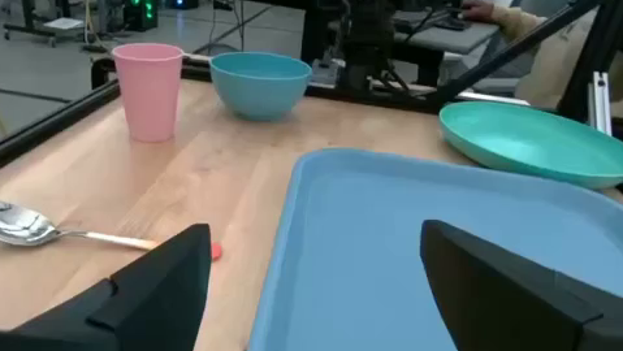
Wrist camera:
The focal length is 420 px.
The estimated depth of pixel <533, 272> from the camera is 3.1in.
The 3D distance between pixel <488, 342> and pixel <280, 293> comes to 9.5in.
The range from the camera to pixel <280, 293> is 12.2in.
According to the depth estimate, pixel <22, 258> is 12.4in from the camera.
